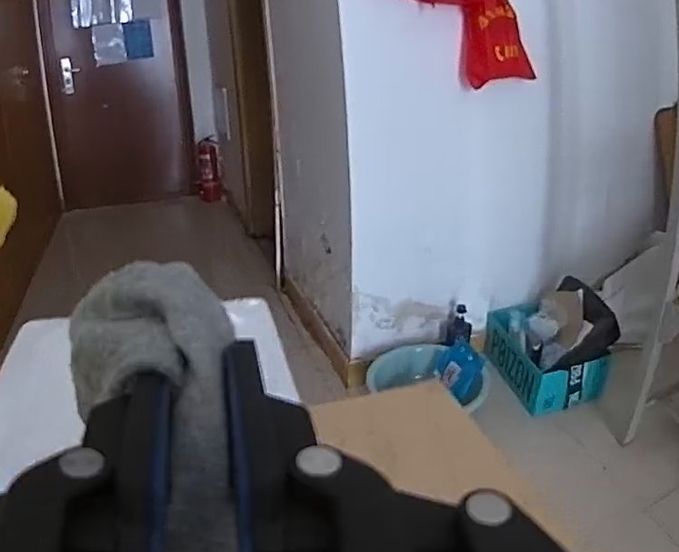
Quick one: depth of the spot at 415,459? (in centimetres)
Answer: 46.0 cm
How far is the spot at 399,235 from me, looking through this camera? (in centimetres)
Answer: 165.0 cm
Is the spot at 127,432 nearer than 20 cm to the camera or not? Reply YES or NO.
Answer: YES
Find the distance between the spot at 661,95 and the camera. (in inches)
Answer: 73.7 in
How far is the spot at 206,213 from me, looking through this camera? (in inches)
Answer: 139.1 in
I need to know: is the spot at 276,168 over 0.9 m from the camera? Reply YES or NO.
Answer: YES
